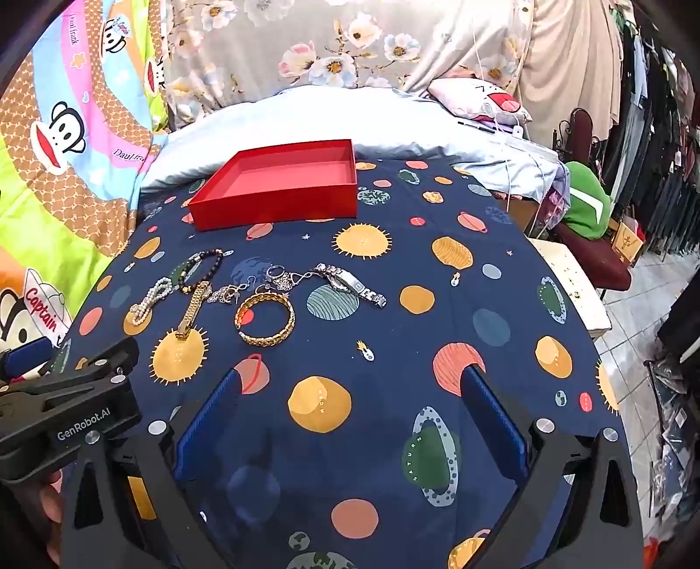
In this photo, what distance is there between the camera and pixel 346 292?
265 millimetres

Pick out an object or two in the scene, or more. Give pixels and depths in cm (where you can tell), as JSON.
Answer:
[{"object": "gold watch", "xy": [193, 308], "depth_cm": 25.1}, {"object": "gold bangle", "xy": [264, 319]}, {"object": "shallow red box", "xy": [280, 198], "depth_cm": 32.5}, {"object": "silver watch", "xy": [350, 281], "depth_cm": 26.2}, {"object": "tiled floor", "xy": [647, 306]}, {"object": "dark bead bracelet", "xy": [204, 266]}]

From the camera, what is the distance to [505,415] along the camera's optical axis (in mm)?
74

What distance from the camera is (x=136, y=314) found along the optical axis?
0.240m

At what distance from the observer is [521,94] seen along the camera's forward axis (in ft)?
2.755

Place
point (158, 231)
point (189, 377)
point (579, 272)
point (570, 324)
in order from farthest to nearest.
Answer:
point (579, 272) > point (158, 231) > point (570, 324) > point (189, 377)

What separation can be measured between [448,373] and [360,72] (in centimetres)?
133.1

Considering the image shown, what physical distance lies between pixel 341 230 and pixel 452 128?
65.0cm

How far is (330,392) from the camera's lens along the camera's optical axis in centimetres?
19.5

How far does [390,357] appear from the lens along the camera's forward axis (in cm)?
21.5

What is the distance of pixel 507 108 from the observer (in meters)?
0.779

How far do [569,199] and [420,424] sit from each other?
92.6 cm

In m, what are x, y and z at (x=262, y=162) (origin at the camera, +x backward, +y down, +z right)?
(-0.498, -0.276, -0.186)

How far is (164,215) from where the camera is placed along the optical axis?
0.413 meters

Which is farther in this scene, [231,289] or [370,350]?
[231,289]

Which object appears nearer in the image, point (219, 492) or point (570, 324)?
point (219, 492)

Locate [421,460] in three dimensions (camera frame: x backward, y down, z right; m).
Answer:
(-0.156, 0.113, 0.048)

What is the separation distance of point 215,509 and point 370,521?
0.352 feet
